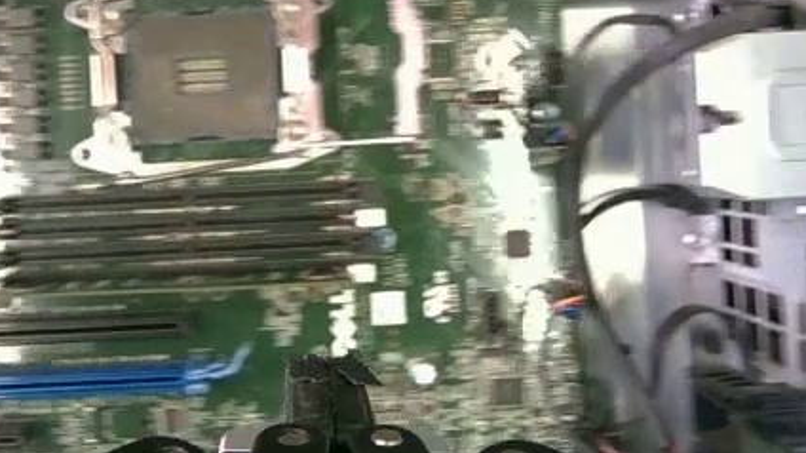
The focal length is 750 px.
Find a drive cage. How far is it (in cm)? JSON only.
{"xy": [801, 105], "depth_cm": 21.5}
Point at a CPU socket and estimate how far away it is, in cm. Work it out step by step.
Position in the image: (194, 77)
Opposite edges: (90, 80), (313, 71)
Apparent size = √((313 - 90)² + (80 - 71)²) = 223 px
Actual size ≈ 8.7 cm
Distance from the camera = focal length × actual size / apparent size = 750 × 8.7 / 223 = 29.3 cm
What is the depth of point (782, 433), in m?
0.215
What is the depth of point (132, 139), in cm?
29.2
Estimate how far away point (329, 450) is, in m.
0.105
